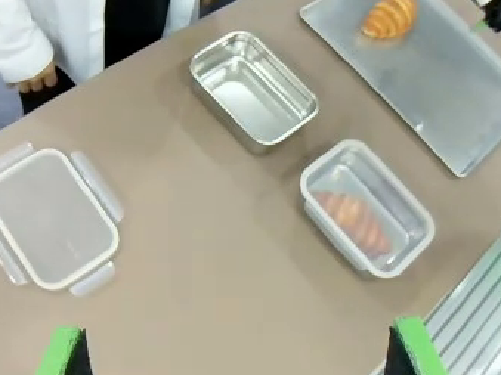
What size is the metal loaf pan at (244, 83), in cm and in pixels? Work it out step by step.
True span ≈ 18.4 cm
Edges: (210, 45), (291, 133)
Span in the image = √((291 − 210)² + (133 − 45)²) = 120 px
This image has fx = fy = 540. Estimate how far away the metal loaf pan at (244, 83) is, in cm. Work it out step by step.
Distance = focal length × true span / span in the image = 540 × 18.4 / 120 = 82.8 cm
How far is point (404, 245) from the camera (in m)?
0.76
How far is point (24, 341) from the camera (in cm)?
62.6
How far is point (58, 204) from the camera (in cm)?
70.3
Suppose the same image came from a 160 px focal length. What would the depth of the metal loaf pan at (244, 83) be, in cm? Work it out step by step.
Distance = focal length × true span / span in the image = 160 × 18.4 / 120 = 24.5 cm
